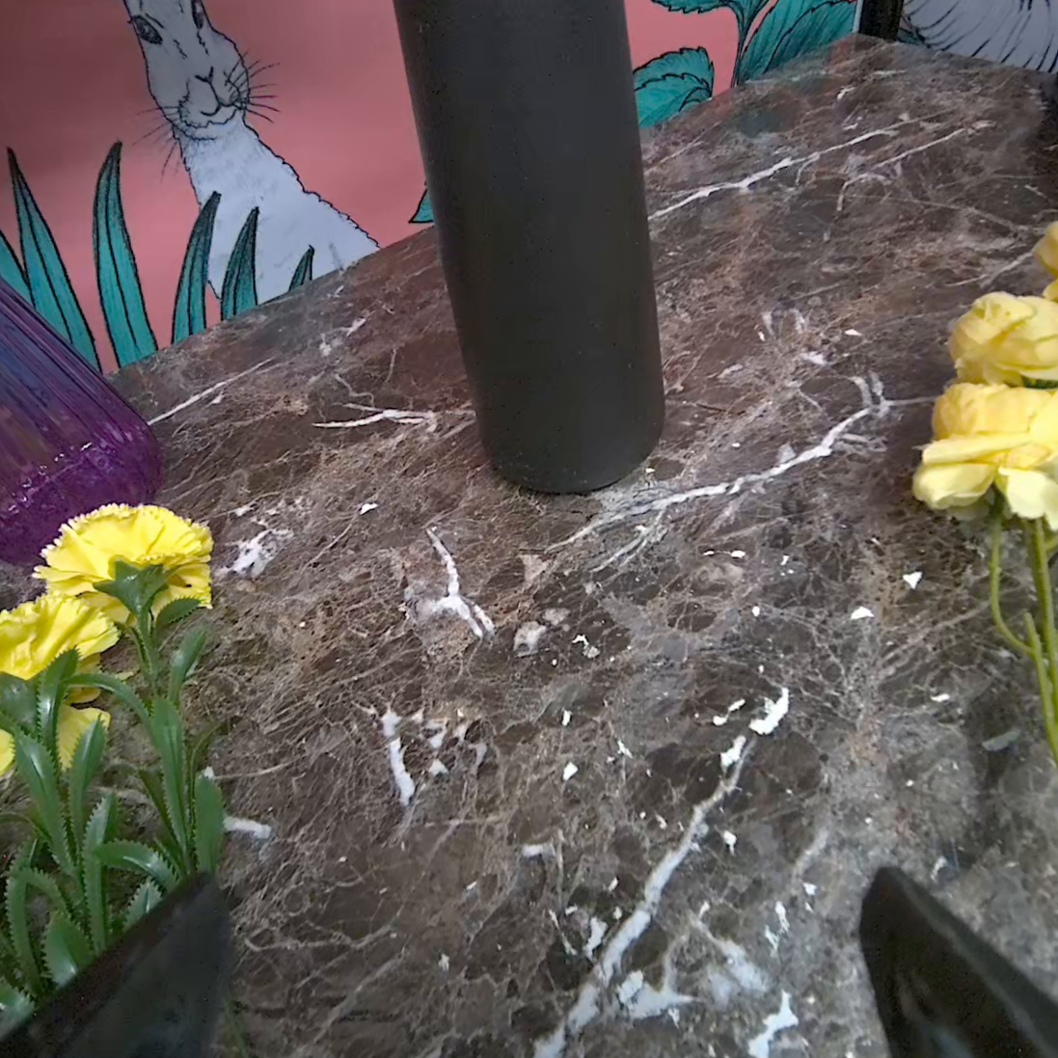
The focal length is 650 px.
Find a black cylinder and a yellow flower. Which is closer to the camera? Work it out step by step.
Black cylinder: pixel (513, 44), depth ≈ 20.0 cm
Yellow flower: pixel (1015, 443), depth ≈ 24.2 cm
Comparison: 20.0 < 24.2
Answer: black cylinder
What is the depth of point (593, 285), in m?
0.256
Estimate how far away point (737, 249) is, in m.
0.450
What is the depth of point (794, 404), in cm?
34.7
